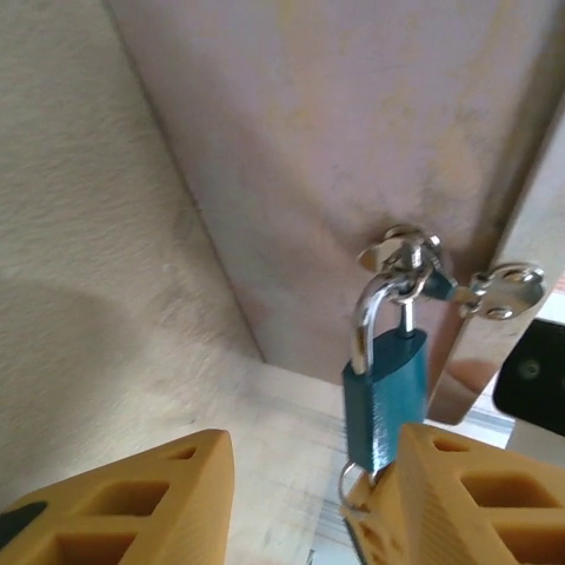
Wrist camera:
Input: How far ahead of the fingertips is the padlock located at column 386, row 370, measured along the gripper's pointing direction (inches)?
Output: 0.4
Input: Vertical misalignment, gripper frame, to the padlock located at column 386, row 370: how much and which way (inches)? Use signs: + is up.
Output: 0.5
Input: For alignment with the padlock located at column 386, row 370, is a rightward move of the end effector required?
Output: yes
Input: Is moving up or moving down in the wrist cam view what aims the gripper at the metal hasp located at column 502, row 293?
Output: up
